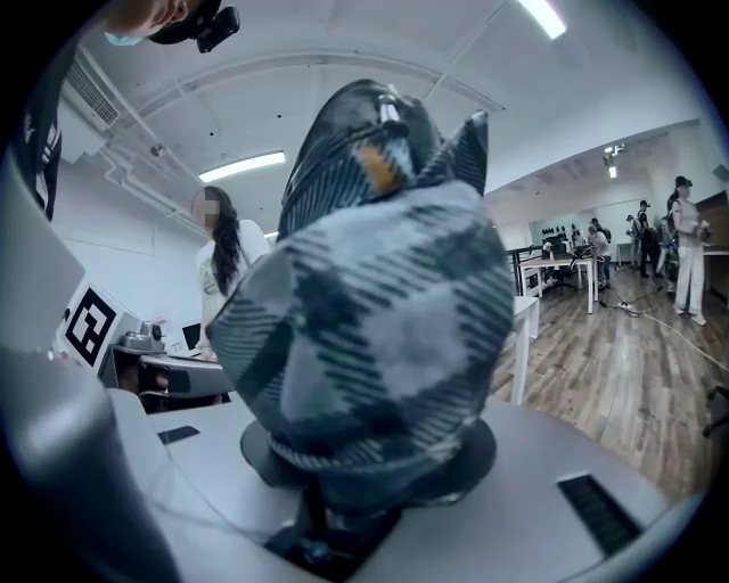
Where along the depth axis is the spot at [267, 182], counting from the camera in feet? 12.0
Who is nearer to the camera, the spot at [523, 338] or the spot at [519, 265]? spot at [523, 338]
Tell me how far into the scene the spot at [243, 162] sits, measured from the camera. Answer in feet. 6.0
Am I right that the spot at [288, 172] is closer to the camera than the spot at [518, 339], or not? True or false? false
How far from the camera would you say the spot at [496, 178] is in feet? 8.8
dist the spot at [518, 339] to the spot at [267, 182] in feet? 18.0
